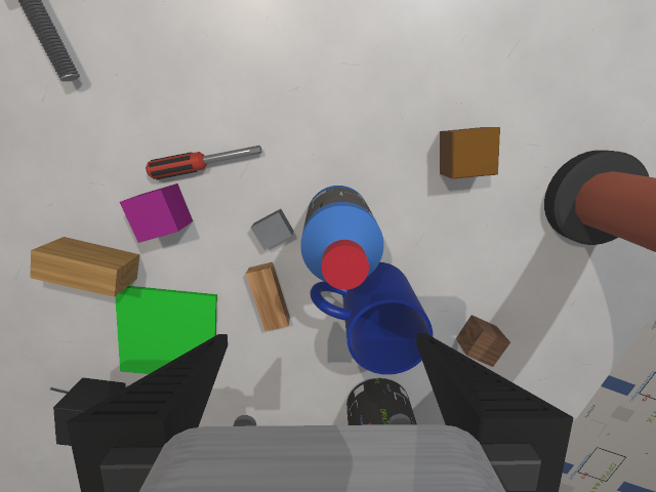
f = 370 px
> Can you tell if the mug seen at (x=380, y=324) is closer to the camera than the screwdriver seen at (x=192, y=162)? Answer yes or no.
No.
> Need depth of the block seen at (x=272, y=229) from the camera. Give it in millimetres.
355 millimetres.
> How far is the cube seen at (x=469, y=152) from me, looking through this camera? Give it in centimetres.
31 centimetres.
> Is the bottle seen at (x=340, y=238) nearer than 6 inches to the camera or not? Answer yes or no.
No.
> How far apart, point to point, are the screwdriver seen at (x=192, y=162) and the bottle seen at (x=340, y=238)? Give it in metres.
0.18 metres.
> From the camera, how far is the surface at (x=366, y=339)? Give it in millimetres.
366 millimetres.
